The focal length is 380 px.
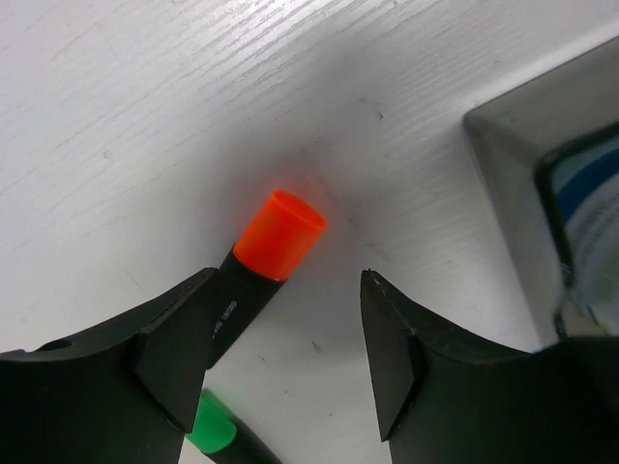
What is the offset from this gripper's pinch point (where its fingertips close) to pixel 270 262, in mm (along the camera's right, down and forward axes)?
(-8, -6, 7)

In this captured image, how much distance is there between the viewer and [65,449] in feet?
0.199

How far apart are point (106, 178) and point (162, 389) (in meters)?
0.105

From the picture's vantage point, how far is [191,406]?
115mm

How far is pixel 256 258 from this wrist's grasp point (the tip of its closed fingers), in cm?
1.6

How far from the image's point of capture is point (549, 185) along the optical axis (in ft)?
0.278

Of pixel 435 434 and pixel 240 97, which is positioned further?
pixel 240 97

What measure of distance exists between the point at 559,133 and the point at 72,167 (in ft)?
0.567

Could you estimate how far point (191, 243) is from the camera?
0.568ft

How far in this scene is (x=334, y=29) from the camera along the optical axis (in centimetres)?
13.1

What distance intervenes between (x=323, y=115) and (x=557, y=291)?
0.318ft

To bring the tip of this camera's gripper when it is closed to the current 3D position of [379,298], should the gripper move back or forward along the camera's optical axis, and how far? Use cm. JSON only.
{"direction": "back", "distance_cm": 3.7}

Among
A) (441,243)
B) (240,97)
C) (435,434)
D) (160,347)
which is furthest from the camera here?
(441,243)

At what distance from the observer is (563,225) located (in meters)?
0.088

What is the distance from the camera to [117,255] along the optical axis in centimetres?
17.8

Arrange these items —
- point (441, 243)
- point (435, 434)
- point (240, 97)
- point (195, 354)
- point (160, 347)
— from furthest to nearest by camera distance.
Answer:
point (441, 243) > point (240, 97) > point (195, 354) > point (160, 347) > point (435, 434)

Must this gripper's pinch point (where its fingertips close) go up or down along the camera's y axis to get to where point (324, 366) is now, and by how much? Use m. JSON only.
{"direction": "down", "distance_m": 0.054}

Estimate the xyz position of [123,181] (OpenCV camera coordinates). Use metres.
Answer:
(-0.076, -0.023, 0.161)

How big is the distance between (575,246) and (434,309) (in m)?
0.100

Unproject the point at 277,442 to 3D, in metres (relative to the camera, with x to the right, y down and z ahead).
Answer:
(-0.016, 0.130, 0.238)

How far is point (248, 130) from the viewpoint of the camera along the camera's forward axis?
5.85 inches

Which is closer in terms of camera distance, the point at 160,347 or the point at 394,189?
the point at 160,347

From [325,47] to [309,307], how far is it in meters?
0.115

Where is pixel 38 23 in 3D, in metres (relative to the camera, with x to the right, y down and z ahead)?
(-0.095, -0.076, 0.135)

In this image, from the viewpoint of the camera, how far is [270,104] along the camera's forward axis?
144mm

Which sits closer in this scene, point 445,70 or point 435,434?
point 435,434

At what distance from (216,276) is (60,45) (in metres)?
0.102
